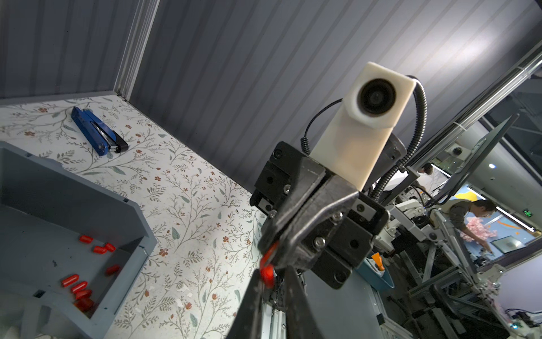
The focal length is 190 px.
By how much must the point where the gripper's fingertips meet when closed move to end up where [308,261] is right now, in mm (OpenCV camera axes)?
(24, 6, 29)

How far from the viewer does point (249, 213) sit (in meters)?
0.682

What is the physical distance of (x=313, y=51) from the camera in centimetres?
61.6

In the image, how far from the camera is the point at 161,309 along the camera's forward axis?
34.5 centimetres

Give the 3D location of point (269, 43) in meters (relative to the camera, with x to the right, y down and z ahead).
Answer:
(-0.005, -0.385, 0.622)

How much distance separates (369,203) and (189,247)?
44.0 centimetres

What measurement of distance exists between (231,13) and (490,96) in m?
0.847

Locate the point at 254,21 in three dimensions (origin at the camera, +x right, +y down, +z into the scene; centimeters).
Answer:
(-5.3, -44.0, 60.6)

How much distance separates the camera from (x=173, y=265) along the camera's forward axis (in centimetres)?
40.8

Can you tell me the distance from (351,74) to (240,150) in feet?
1.556

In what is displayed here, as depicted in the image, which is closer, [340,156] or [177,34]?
[340,156]

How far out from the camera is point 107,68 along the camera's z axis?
632 millimetres

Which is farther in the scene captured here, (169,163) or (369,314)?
(369,314)

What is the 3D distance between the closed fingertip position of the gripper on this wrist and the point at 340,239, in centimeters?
6.7

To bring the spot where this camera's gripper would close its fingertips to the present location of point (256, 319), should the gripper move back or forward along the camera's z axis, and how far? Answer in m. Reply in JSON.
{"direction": "back", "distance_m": 0.030}

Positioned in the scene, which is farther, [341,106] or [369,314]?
[369,314]

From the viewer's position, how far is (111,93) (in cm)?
68.6

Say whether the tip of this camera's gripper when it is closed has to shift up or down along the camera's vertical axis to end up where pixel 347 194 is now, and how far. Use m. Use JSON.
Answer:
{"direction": "up", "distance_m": 0.036}

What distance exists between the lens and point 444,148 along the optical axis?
65.5 cm

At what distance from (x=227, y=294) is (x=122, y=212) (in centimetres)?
27.5

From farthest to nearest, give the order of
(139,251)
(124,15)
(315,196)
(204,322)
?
1. (124,15)
2. (204,322)
3. (139,251)
4. (315,196)

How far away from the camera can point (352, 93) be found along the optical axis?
12.9cm

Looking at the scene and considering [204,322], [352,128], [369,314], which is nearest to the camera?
[352,128]

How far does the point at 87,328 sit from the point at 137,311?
0.102 metres

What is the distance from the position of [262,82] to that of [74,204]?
57.3 centimetres

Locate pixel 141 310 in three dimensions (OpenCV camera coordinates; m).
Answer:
(-0.225, 0.227, 0.327)

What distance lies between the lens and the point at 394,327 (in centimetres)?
70.6
